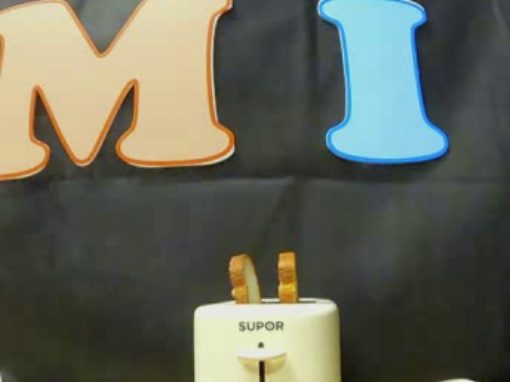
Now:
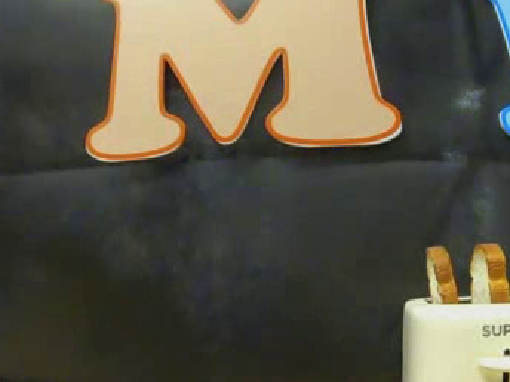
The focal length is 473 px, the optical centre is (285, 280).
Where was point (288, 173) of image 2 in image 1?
[134, 191]
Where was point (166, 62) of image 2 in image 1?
[37, 93]
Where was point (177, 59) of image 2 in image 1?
[46, 90]
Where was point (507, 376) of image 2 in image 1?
[263, 365]
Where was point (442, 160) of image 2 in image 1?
[271, 177]
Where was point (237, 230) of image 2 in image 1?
[90, 239]
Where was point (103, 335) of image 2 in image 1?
out of view
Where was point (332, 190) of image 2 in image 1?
[169, 205]
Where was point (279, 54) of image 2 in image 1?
[132, 84]
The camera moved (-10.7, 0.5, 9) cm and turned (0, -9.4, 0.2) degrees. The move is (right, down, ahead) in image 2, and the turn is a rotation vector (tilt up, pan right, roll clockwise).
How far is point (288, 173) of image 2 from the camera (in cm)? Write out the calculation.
Match in image 1: (134, 191)
Lens distortion: too large to triangulate
Depth by eye ~ 53.8 cm
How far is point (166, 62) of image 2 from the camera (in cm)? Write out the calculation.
Match in image 1: (37, 93)
Lens distortion: too large to triangulate
Depth by eye ~ 52.4 cm
